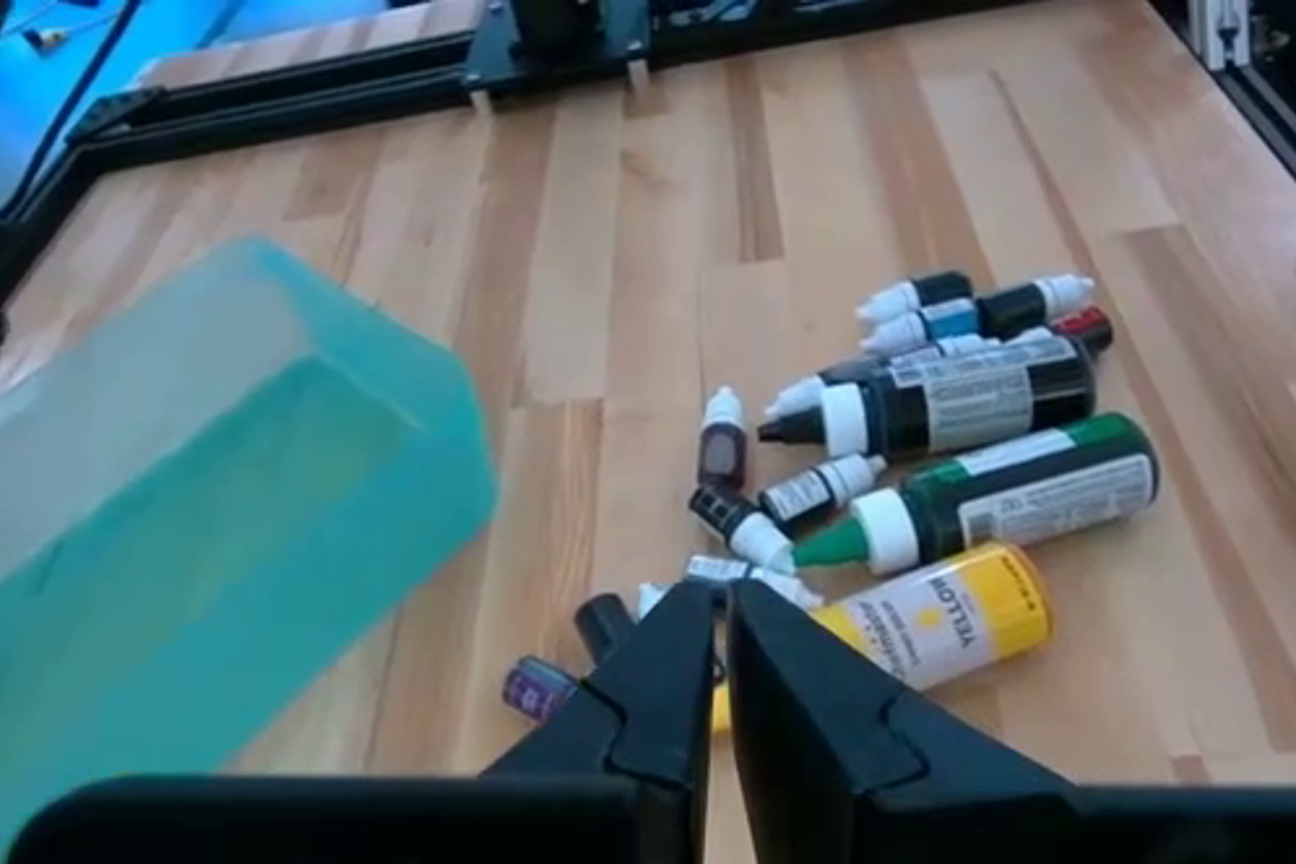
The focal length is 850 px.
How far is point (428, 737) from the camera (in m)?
0.29
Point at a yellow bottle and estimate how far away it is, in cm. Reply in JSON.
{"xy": [956, 615], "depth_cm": 24.9}
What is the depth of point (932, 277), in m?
0.36
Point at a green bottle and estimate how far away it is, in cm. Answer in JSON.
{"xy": [1052, 482], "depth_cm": 27.1}
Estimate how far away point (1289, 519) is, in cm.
28.1
